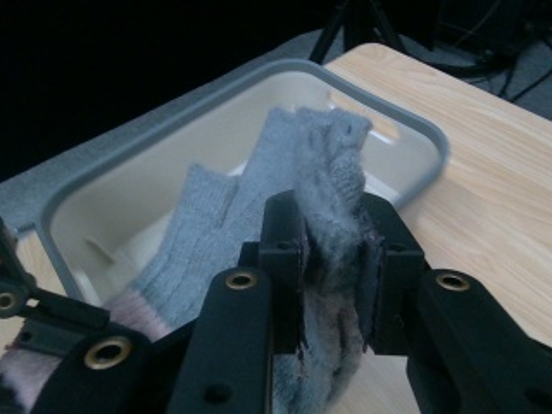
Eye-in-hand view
I'd like to know the distance between the glove at (302, 173) and the bin at (95, 181). Answer: My estimate is 25.1 cm.
In this picture, how far from the camera is the bin at (95, 181)? Answer: Its depth is about 30.5 cm.
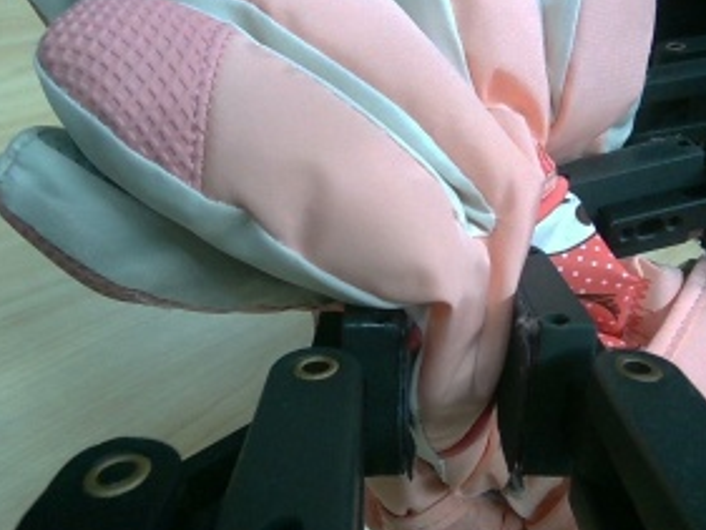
I'd like to know the distance between the spot at pixel (51, 430) and the spot at pixel (413, 114). Answer: My estimate is 20.8 cm.
In this picture, how far from the camera is the pink fabric at (453, 342)? Answer: Its depth is about 8.3 cm.
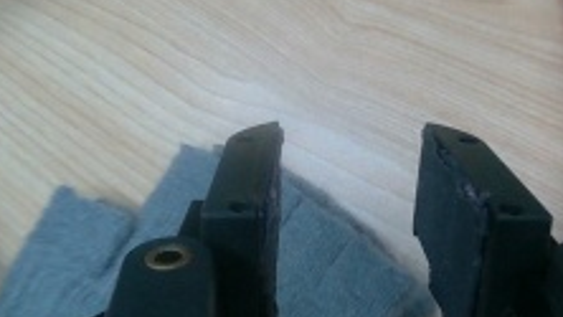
I'd like to know the distance between the spot at pixel (297, 19) and the spot at pixel (295, 1). Answer: My estimate is 1.2 cm.
In this picture, how far from the camera is the spot at pixel (69, 110)? Answer: Its depth is about 23.4 cm.
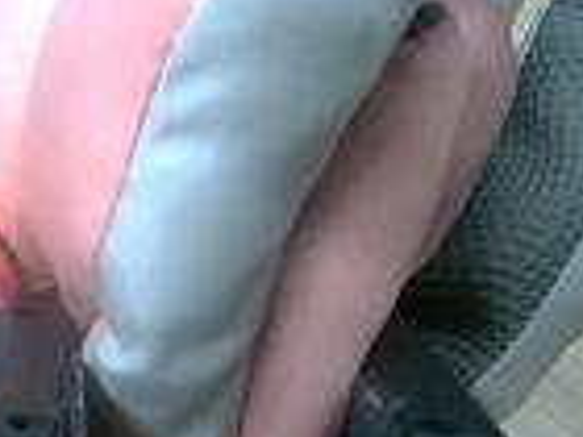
I'd like to know the distance between the glove at (222, 243) and the spot at pixel (97, 110). Answer: My estimate is 1.6 cm.
In this picture, how far from the camera is the glove at (222, 243)? Answer: Its depth is about 7.4 cm.
